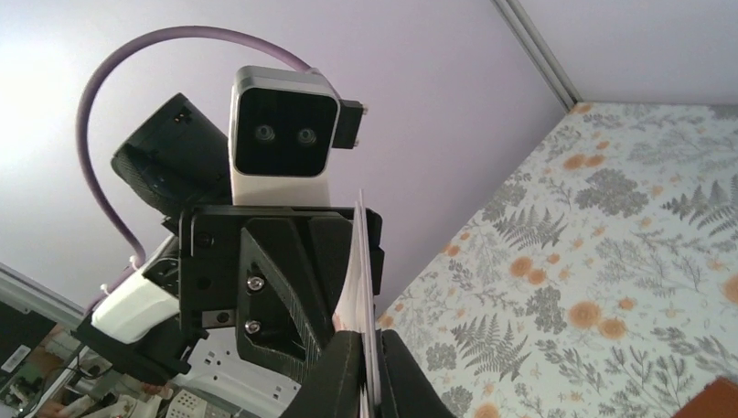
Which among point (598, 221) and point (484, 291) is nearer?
point (598, 221)

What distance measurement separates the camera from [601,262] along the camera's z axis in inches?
22.42

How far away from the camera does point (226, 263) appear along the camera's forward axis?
18.4cm

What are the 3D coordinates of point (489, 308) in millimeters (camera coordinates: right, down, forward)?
(202, 167, 659)

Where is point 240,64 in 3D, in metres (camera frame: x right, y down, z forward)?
(-0.227, -0.256, 0.690)

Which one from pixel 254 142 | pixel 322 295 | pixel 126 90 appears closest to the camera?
pixel 322 295

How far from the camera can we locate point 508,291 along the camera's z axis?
25.78 inches

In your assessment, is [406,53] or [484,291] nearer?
[484,291]

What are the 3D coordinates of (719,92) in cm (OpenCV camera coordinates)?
(53.1, -17.6, 59.8)

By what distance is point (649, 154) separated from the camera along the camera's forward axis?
0.635 meters

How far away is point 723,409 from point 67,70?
3.134 ft

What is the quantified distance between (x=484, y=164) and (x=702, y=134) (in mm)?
384

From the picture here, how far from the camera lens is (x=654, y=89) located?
68.5 centimetres

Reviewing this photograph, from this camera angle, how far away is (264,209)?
7.22 inches

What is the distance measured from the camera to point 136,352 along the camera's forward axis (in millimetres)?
446

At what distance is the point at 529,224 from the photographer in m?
0.720

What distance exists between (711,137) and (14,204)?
1124mm

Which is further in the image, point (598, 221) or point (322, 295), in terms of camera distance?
point (598, 221)

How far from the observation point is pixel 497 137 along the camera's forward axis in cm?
87.8

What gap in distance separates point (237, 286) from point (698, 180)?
63.7 cm

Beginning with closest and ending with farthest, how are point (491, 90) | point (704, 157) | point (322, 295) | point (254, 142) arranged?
point (322, 295)
point (254, 142)
point (704, 157)
point (491, 90)

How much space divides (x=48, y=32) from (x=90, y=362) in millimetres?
700

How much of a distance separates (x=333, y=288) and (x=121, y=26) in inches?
27.82
